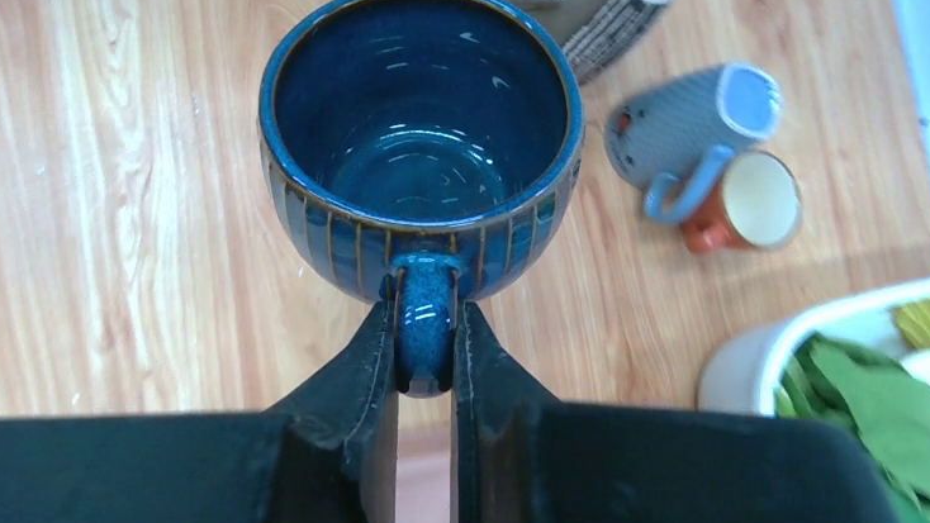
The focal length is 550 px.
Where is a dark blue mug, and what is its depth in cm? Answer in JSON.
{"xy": [420, 105], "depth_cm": 17.3}
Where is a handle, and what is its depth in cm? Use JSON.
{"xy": [427, 270], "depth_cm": 12.7}
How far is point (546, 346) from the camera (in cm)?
35.0
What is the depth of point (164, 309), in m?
0.288
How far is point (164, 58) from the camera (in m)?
0.301
